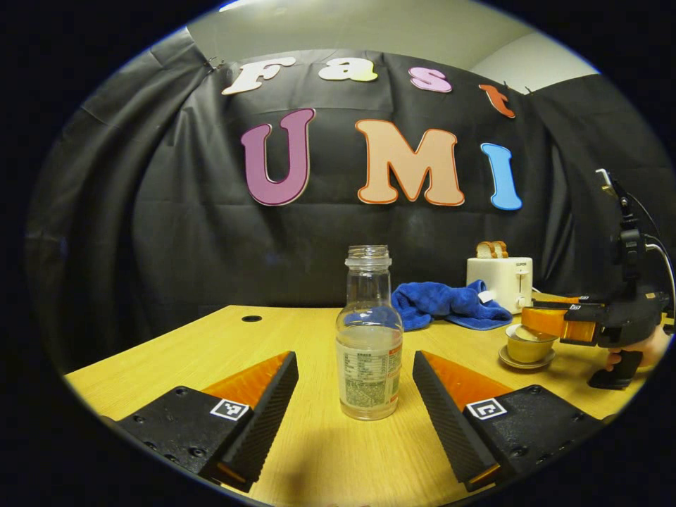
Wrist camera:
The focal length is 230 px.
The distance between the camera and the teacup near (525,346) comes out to 188 millimeters.
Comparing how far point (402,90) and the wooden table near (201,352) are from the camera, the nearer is the wooden table near (201,352).
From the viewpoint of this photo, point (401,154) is 587 millimeters away.
